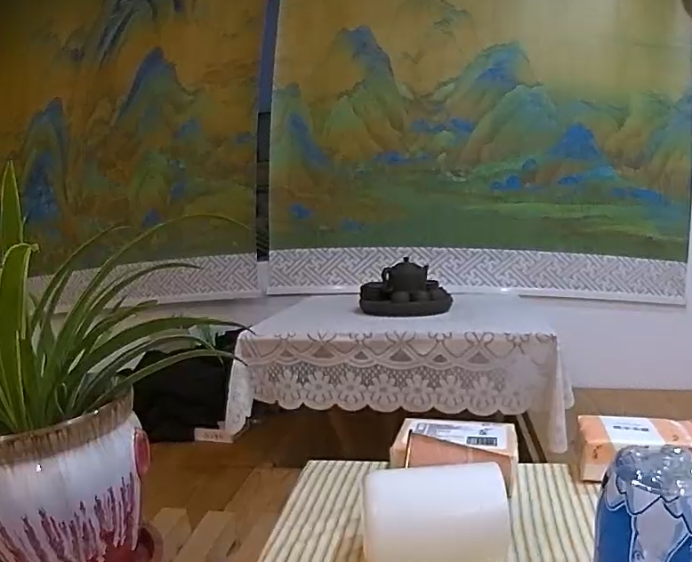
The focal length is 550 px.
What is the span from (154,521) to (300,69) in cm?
170.7

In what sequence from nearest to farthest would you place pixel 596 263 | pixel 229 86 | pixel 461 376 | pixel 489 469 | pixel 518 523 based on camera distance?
pixel 489 469
pixel 518 523
pixel 461 376
pixel 596 263
pixel 229 86

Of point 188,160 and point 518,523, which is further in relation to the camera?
point 188,160

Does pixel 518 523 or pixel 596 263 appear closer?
pixel 518 523

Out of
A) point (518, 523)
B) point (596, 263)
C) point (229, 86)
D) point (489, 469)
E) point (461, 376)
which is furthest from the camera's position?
point (229, 86)

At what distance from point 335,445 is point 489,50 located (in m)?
1.392

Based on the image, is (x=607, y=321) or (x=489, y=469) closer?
(x=489, y=469)

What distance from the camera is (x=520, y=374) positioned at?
3.688 ft

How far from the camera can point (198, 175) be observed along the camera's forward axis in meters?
1.963

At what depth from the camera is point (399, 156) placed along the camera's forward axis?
6.064 ft

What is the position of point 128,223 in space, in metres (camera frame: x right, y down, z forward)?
(-0.856, -0.258, 2.031)

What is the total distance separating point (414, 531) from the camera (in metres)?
0.323

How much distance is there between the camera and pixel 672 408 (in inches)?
60.06

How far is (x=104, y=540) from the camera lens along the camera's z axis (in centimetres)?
33.4

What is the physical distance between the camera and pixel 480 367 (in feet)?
3.749

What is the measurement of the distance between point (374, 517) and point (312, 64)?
180.4cm

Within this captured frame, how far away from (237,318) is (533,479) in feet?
5.264

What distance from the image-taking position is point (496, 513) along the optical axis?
0.322 metres

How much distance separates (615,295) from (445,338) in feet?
3.089

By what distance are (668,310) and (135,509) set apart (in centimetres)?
187.8

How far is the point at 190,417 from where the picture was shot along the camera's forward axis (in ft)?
4.803

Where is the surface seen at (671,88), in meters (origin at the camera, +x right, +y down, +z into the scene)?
(1.095, -0.765, 1.641)

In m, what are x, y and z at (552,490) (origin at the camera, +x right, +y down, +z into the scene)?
(0.190, 0.193, 0.455)
